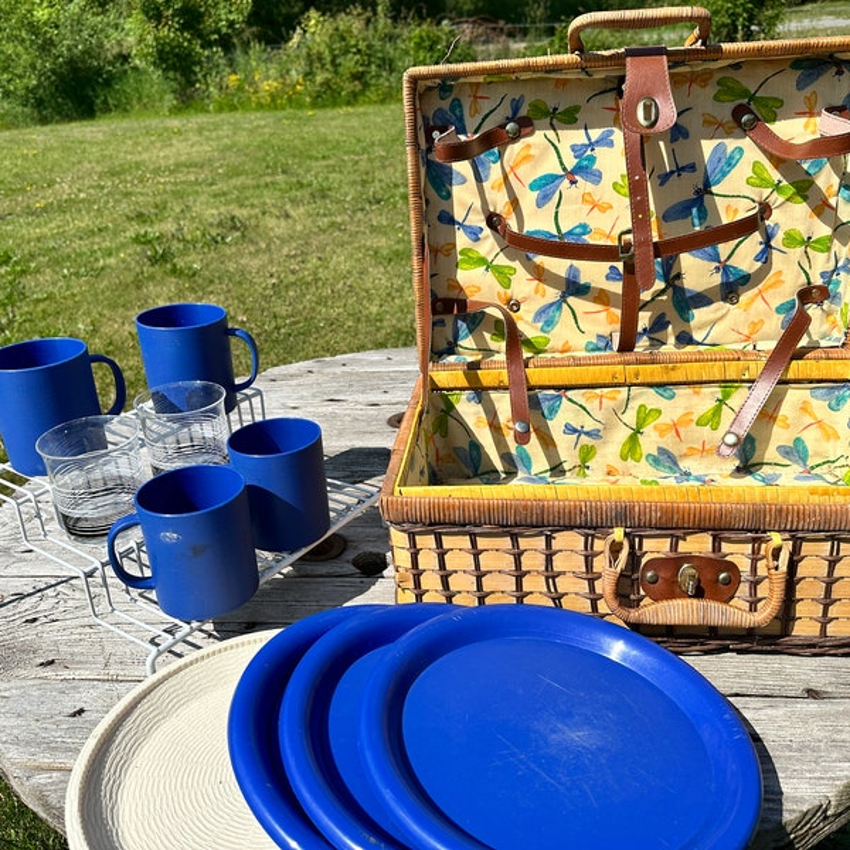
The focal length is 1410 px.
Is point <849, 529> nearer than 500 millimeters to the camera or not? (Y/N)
N

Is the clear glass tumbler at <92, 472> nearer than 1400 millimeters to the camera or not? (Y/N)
Y

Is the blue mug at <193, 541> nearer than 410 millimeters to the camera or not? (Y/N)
N

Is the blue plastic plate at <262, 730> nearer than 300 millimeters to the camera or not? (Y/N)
N

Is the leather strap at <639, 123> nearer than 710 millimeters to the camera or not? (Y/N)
N

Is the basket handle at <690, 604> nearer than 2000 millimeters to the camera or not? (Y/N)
Y

